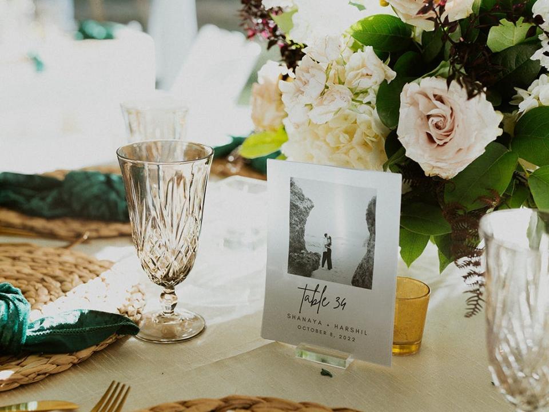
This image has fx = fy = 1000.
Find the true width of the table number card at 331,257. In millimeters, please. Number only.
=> 118
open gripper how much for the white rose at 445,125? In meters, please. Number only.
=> 0.080
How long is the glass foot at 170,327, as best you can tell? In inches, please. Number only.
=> 2.6
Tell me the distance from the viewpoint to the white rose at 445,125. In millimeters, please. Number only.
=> 843
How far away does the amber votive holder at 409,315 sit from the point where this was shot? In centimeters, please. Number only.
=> 93.2
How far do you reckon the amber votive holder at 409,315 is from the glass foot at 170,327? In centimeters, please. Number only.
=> 23.3
